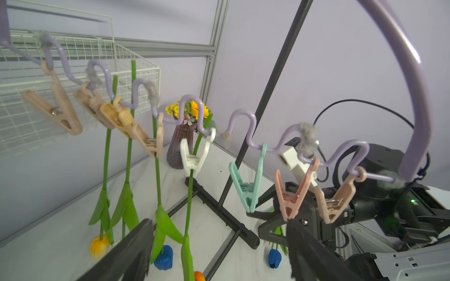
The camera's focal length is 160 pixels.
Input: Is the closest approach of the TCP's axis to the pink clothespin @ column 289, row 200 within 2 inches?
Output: No.
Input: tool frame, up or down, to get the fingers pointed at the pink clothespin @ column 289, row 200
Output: The gripper should go down.
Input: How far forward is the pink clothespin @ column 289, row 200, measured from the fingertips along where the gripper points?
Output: Roughly 8.5 centimeters ahead of the tips.
